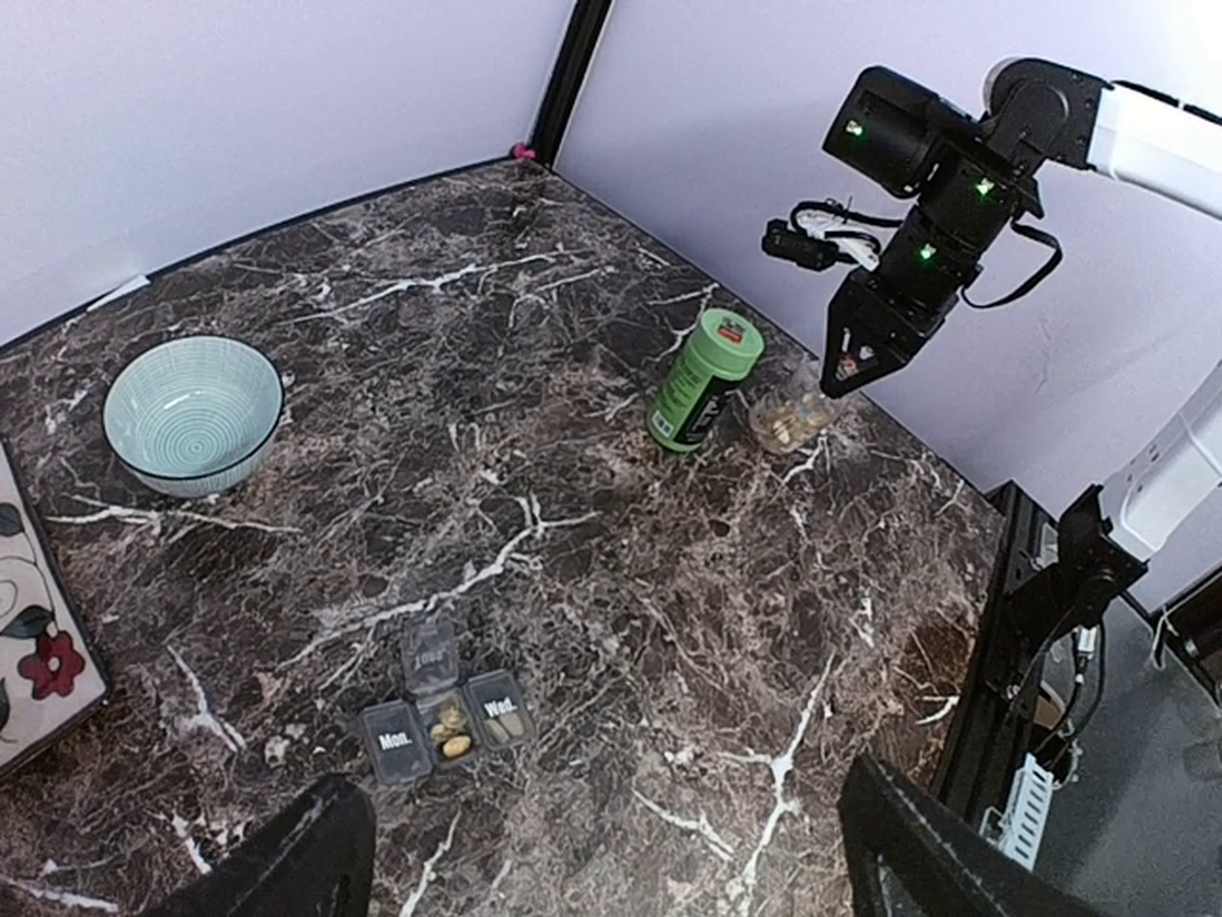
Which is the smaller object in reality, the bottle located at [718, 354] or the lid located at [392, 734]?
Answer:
the lid
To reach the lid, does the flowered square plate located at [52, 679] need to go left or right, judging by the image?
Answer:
right
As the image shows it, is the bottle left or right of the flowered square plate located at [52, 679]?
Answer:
right
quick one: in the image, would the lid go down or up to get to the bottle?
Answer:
up
